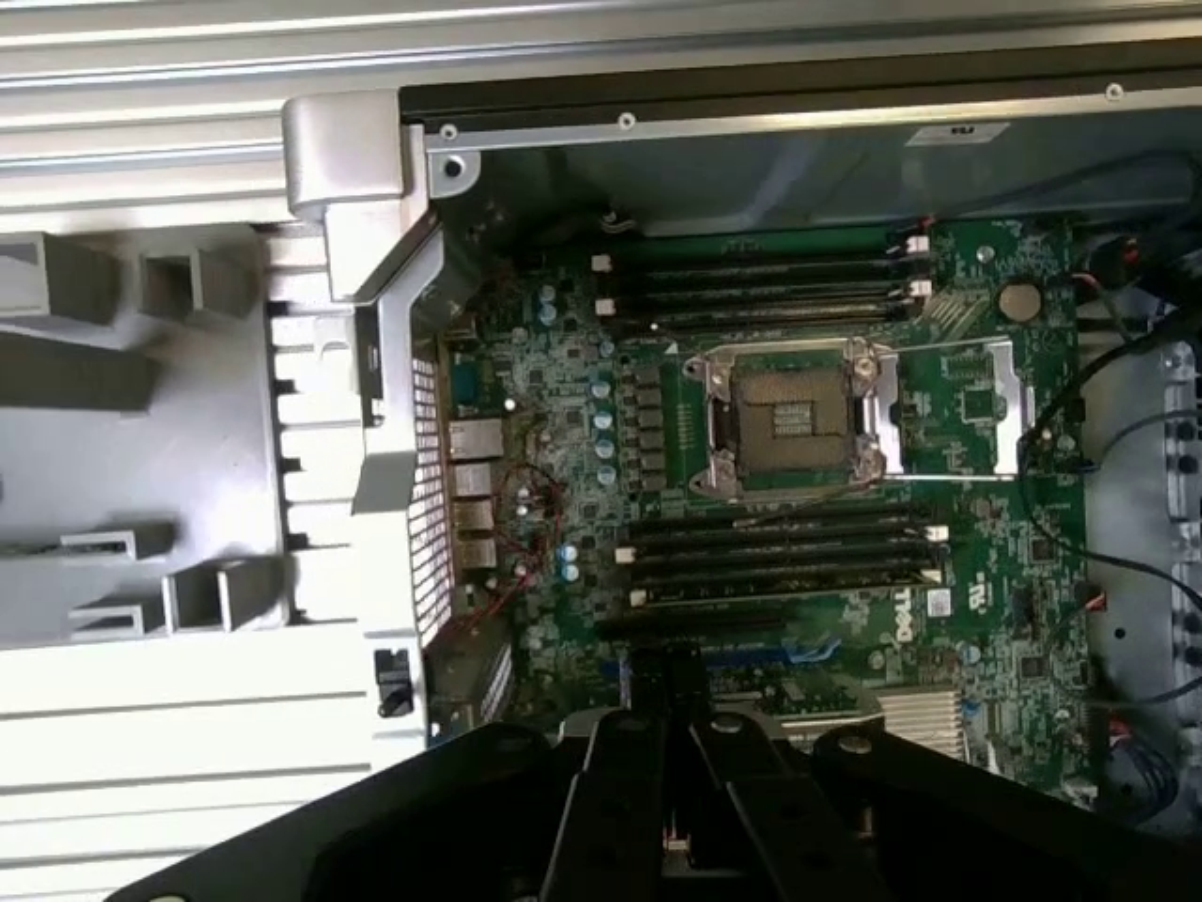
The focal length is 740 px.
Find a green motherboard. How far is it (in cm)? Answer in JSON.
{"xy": [603, 399], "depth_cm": 35.9}
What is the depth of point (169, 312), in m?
0.342
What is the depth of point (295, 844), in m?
0.079
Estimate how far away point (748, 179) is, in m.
0.276
